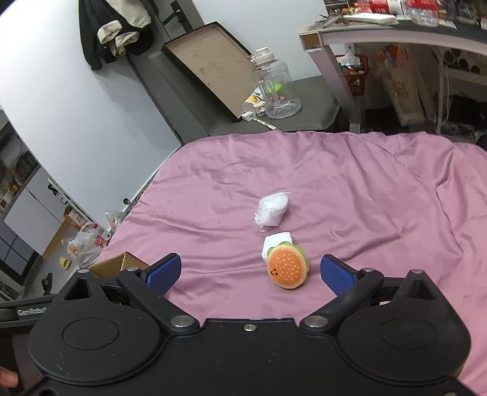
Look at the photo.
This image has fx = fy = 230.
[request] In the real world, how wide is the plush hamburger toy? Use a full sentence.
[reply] The physical width of the plush hamburger toy comes out to 5.1 centimeters.
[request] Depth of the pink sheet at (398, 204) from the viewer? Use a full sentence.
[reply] The picture puts the pink sheet at a depth of 29.9 centimeters.
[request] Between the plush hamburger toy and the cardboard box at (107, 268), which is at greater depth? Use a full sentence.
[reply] Of the plush hamburger toy and the cardboard box at (107, 268), the more distant from the viewpoint is the cardboard box.
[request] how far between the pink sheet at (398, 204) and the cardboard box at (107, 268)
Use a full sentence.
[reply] The distance of the pink sheet at (398, 204) from the cardboard box at (107, 268) is about 52.9 centimeters.
